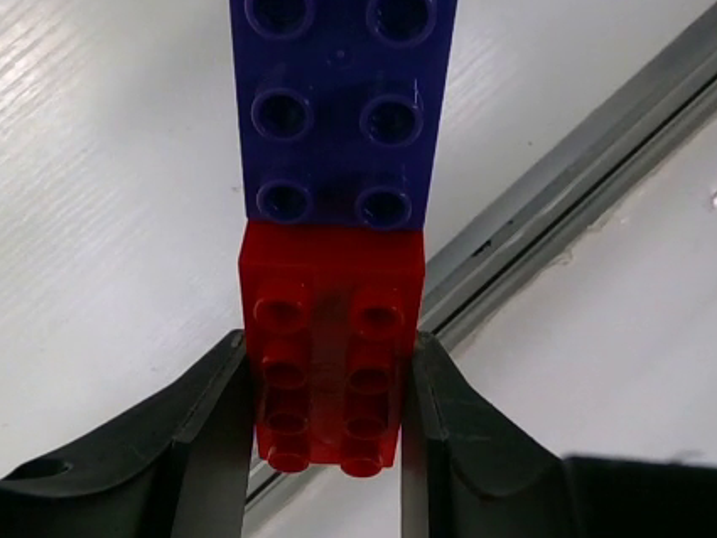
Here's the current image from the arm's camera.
### how about pixel (70, 139), is it farther than 0.15 m from the camera
Answer in JSON.
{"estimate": true}

### Check whether pixel (452, 429) lies at a greater depth than pixel (593, 54). Answer in JSON.
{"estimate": false}

### How far off is pixel (700, 215) from whoever took this picture, in meters? Answer in JSON.
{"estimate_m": 0.347}

### Please tell me the depth of pixel (211, 285) as seen from the camera. Report lengths in meters. Answer in JSON.
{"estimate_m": 0.275}

